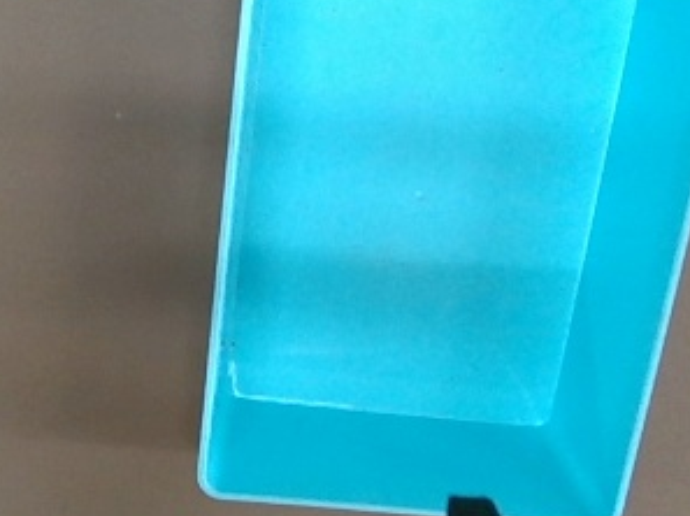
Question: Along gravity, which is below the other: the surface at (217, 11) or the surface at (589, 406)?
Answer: The surface at (217, 11) is lower.

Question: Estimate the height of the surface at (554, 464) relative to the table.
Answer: It's 0.045m up.

